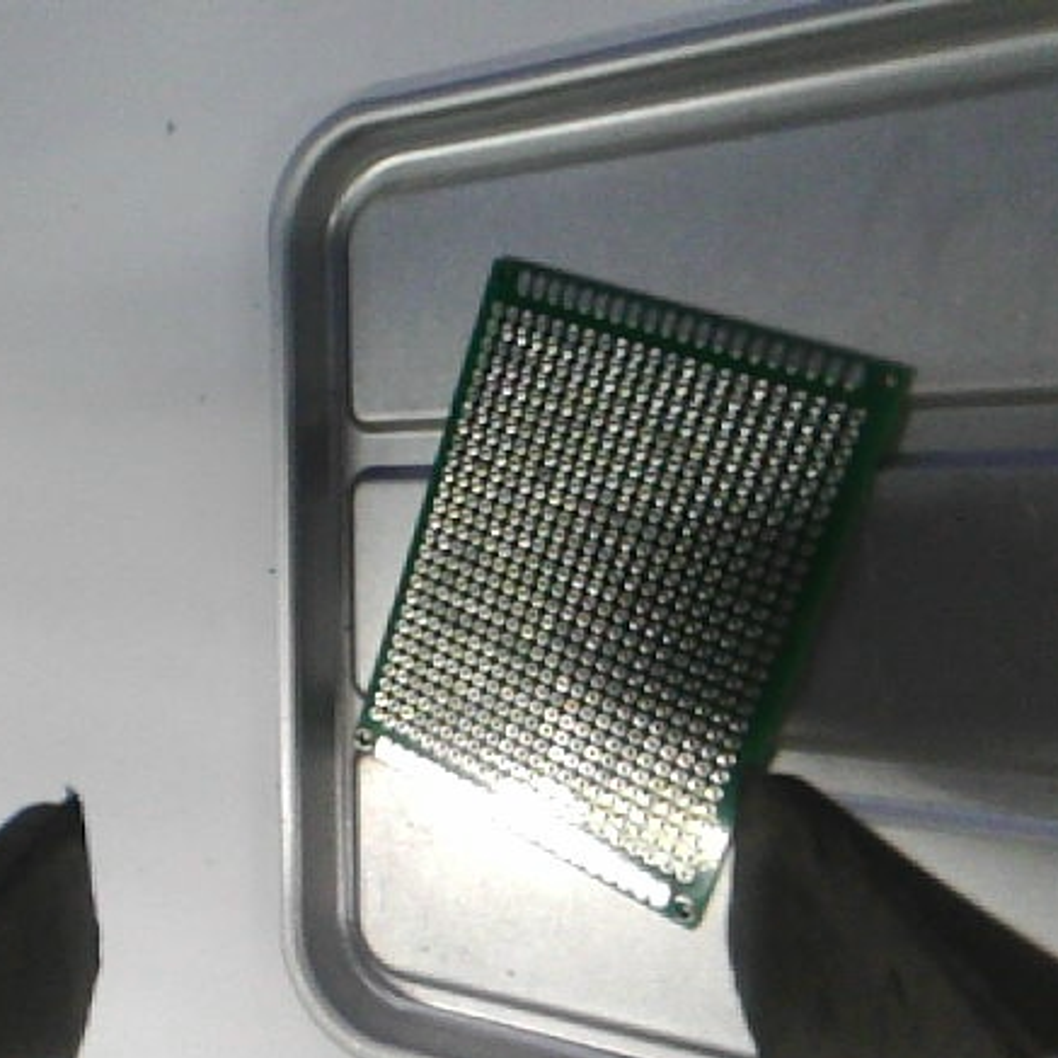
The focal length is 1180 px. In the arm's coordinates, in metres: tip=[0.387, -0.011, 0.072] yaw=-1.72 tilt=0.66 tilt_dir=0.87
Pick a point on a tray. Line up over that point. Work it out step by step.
Tray: pixel (918, 182)
Going straight down, the gripper lands at: (646, 759)
Offset right in the picture ≈ 0.036 m
Offset up in the picture ≈ 0.075 m
Picture right, in the arm's axes = (cos(yaw), sin(yaw)) = (cos(-1.72), sin(-1.72)) = (-0.149, -0.989)
Picture up, in the arm's axes = (-sin(yaw), cos(yaw)) = (0.989, -0.149)
Move = offset right · picture right + offset up · picture up = 0.036 · (-0.149, -0.989) + 0.075 · (0.989, -0.149) = (0.069, -0.047) m
New position = tip + move = (0.387, -0.011) + (0.069, -0.047) = (0.456, -0.058) m
Distance to move = √(0.069² + (-0.047)²) = 0.083 m
Lined up to begin with (within 0.02 m)? 0.083 ≥ 0.02, so no
